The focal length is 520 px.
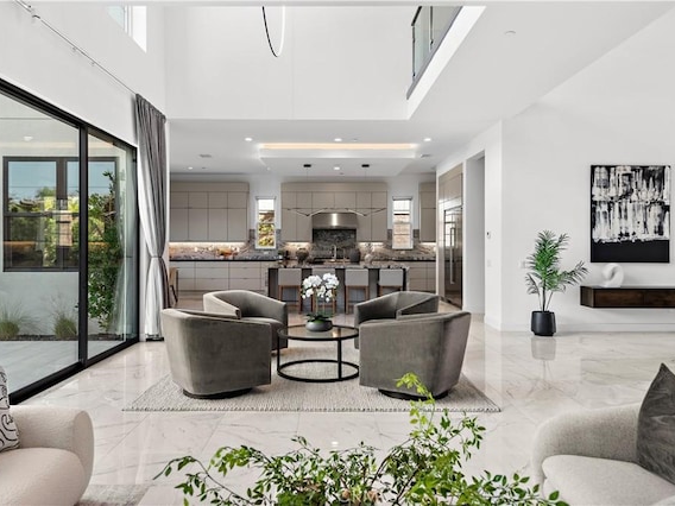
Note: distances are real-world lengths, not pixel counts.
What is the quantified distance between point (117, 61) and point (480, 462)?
5076 millimetres

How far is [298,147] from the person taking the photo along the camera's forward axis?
921cm

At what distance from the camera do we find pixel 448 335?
398 cm

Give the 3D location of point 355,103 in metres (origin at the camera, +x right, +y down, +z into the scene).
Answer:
(0.24, -2.00, 6.98)

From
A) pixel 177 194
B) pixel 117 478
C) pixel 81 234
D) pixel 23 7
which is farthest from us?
pixel 177 194

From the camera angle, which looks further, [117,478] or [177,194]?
[177,194]

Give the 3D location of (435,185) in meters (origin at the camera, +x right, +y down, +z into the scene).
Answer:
(2.24, -1.54, 11.98)

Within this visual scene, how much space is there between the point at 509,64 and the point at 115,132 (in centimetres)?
407

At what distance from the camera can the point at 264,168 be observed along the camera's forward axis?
11.1 meters

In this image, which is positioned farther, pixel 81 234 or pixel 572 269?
pixel 572 269

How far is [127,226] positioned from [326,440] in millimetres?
4028

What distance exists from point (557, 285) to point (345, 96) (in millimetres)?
3793

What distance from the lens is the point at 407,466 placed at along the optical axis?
1.19 meters

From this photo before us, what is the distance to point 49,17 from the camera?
13.3 feet

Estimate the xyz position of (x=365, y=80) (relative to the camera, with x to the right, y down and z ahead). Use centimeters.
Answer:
(37, -233, 702)

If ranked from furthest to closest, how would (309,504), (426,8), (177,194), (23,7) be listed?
(177,194) → (426,8) → (23,7) → (309,504)

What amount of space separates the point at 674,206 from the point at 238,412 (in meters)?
6.67

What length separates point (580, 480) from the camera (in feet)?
5.92

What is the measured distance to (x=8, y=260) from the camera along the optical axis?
12.5ft

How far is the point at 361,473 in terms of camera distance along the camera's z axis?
1205 mm

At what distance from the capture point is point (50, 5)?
159 inches

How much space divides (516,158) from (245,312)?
4231 millimetres

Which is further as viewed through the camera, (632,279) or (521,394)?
(632,279)
